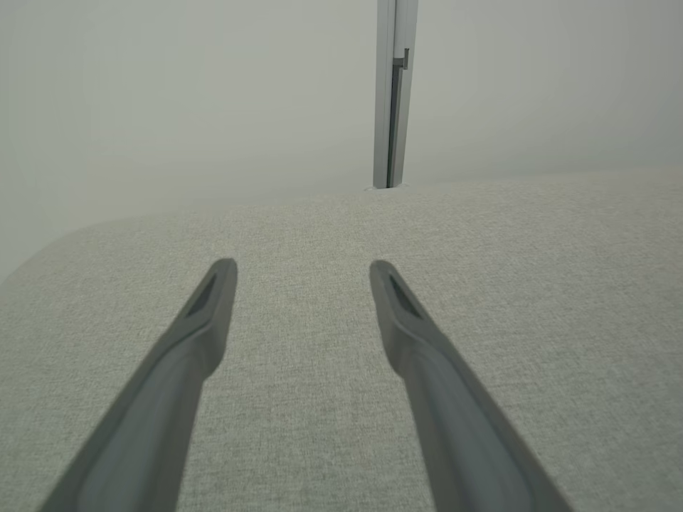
Is the gap between the camera and the surface at (73, 409) smaller than 300 millimeters? Reply YES or NO.
Answer:
YES
What's the distance from my viewpoint to the surface at (255, 267), in mm?
Answer:
about 310 millimeters
Is it more than 300 millimeters from the camera to the surface at (43, 453)? Reply YES or NO.
Answer:
NO
distance camera the surface at (361, 180)
Report lengths in mm.
Answer:
about 753 millimeters
